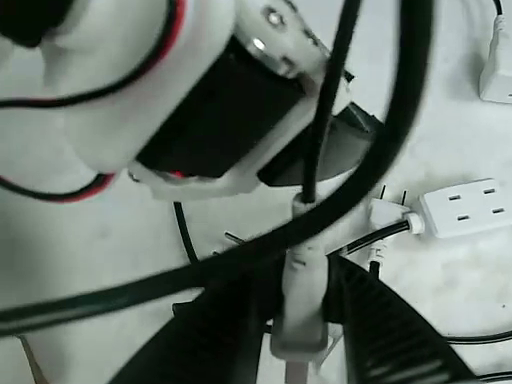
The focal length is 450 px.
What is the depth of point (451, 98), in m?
0.306
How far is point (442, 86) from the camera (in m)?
0.311
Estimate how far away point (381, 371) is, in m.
0.087
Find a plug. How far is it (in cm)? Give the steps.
Pixel: (465, 209)
Opposite edges: (424, 218), (506, 200)
Span in the image = sqrt((506 - 424)^2 + (218 - 200)^2) = 84 px
Physical span ≈ 4.7 cm
Depth = focal length * physical span / span in the image = 450 * 4.7 / 84 = 25.2 cm
